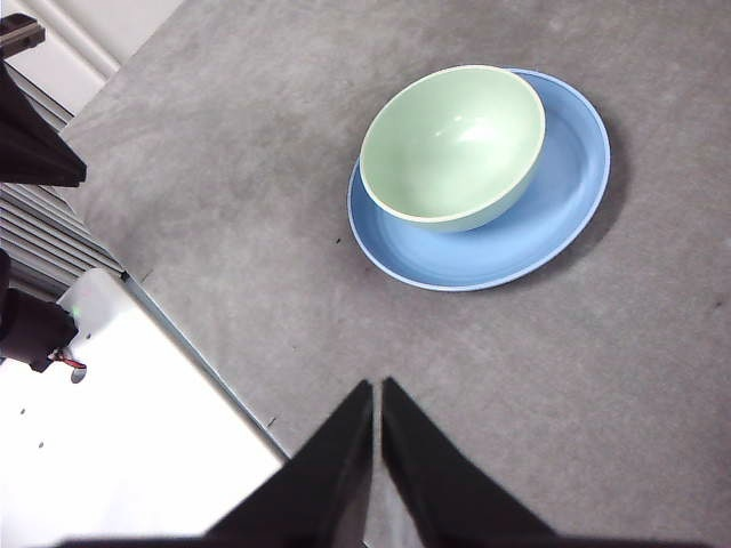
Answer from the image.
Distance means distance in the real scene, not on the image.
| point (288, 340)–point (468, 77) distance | 25.0 cm |
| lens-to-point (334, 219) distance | 45.9 cm |
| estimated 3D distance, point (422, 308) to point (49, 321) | 37.0 cm |
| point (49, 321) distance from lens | 50.3 cm |
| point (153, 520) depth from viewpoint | 39.5 cm |
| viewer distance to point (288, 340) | 42.1 cm |
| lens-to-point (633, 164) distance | 37.4 cm |
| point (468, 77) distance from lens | 39.0 cm |
